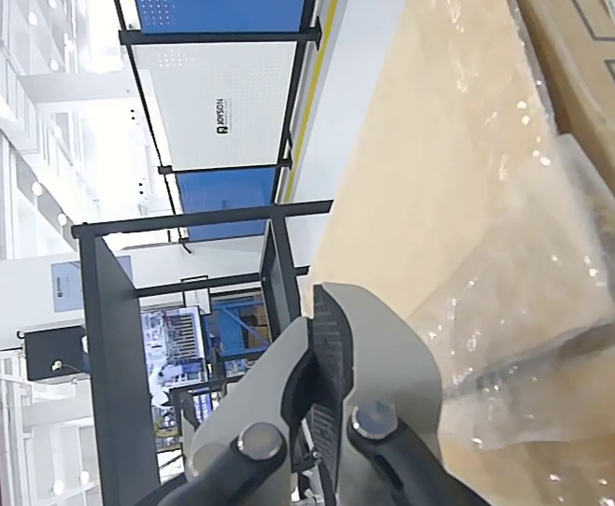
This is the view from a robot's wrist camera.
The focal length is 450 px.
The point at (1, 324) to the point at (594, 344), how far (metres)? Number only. 3.872
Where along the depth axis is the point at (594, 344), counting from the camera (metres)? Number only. 0.077
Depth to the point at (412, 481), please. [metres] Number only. 0.068
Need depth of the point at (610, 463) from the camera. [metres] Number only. 0.077
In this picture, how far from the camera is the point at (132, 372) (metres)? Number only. 0.835
